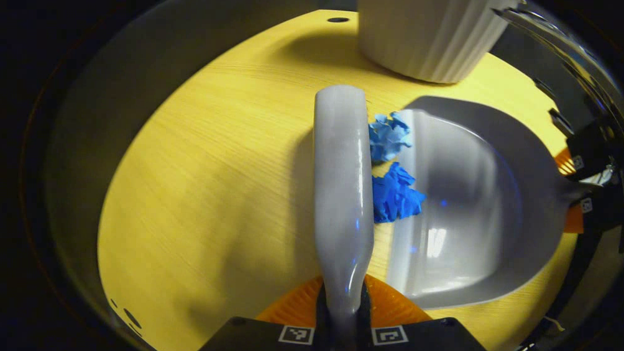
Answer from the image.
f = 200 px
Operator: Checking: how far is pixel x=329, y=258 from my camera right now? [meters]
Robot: 0.104 m
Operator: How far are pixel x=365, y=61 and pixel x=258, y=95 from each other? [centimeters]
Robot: 15.0 cm
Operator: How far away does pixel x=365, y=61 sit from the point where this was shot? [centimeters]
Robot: 22.4 cm
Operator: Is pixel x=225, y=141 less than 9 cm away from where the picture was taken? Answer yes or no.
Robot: no
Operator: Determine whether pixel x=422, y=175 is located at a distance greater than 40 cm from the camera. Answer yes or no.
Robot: no
